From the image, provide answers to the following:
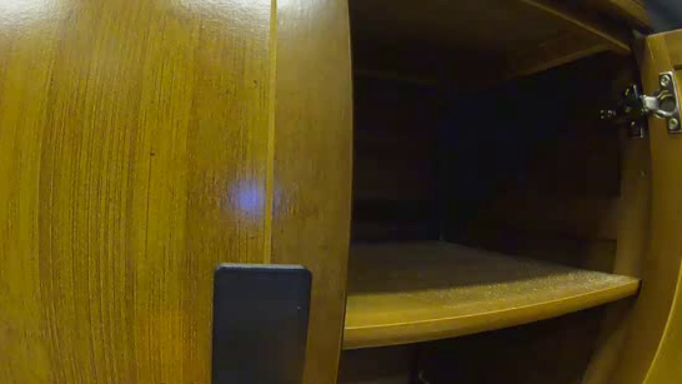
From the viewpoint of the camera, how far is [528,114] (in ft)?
1.273

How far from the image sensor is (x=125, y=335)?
0.455ft

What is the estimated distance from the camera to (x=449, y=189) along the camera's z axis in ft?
1.751

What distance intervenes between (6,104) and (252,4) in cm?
11.5

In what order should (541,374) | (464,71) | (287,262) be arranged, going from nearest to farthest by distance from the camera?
(287,262)
(541,374)
(464,71)

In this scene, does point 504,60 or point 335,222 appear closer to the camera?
point 335,222

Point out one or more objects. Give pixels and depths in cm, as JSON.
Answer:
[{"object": "shelf", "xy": [471, 298], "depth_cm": 23.0}, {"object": "flat black handle", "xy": [257, 378], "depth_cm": 11.8}]

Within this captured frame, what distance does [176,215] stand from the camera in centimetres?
14.5

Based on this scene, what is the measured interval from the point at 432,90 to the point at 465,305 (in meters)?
0.418

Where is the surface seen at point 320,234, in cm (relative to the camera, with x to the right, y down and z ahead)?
(-0.8, 2.0, 16.4)

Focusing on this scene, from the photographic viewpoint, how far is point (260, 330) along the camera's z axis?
12.0 centimetres

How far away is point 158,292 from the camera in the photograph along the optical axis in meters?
0.143

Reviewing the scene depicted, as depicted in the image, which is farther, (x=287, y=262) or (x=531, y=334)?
(x=531, y=334)

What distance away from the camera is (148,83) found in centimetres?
13.8

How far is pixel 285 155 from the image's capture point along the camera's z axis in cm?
15.7

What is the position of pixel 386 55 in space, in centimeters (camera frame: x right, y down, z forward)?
(5.5, -16.6, 41.1)

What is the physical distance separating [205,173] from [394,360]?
55.2 cm

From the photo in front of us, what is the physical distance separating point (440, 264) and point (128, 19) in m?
0.317
